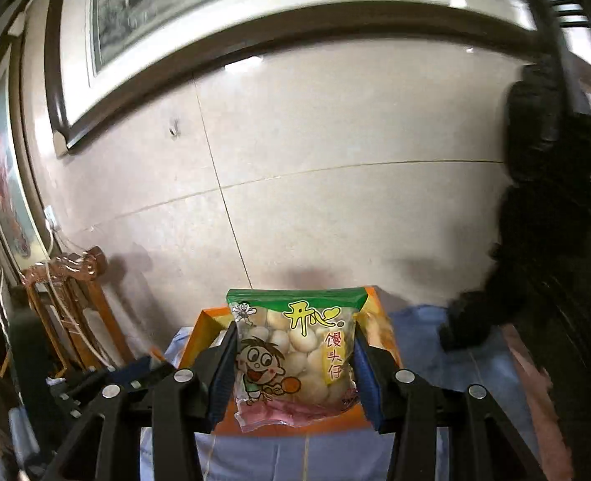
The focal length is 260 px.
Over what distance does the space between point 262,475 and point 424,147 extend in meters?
0.54

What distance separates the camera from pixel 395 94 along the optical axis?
30.1 cm

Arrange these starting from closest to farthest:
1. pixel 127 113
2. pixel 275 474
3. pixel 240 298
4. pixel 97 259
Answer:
pixel 240 298, pixel 275 474, pixel 127 113, pixel 97 259

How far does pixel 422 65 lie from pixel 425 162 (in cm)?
15.2

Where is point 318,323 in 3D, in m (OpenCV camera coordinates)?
(0.009, 0.034, 0.100)

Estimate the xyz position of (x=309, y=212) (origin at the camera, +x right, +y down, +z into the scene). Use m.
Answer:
(0.022, -0.044, 0.401)

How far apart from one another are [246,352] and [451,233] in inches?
15.77

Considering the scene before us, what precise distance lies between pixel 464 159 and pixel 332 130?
0.693ft

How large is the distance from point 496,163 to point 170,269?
0.65 meters

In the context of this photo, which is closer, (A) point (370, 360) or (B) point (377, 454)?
(A) point (370, 360)

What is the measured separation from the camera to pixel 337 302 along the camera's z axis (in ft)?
0.33

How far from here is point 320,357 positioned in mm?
97

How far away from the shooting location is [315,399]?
0.09 metres

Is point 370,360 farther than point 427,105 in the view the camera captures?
No

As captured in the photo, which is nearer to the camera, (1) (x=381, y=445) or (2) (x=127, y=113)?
(1) (x=381, y=445)

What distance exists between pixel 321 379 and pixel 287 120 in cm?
34.2

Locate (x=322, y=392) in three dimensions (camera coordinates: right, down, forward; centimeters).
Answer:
(1.2, 6.4, 9.4)

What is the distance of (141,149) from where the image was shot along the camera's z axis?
1.280 feet

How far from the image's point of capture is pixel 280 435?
29.8cm

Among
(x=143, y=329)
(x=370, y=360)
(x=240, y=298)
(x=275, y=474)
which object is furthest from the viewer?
(x=143, y=329)

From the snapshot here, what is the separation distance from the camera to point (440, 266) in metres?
0.40

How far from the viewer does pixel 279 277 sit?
18.19 inches

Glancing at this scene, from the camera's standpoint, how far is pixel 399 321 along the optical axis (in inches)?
17.73
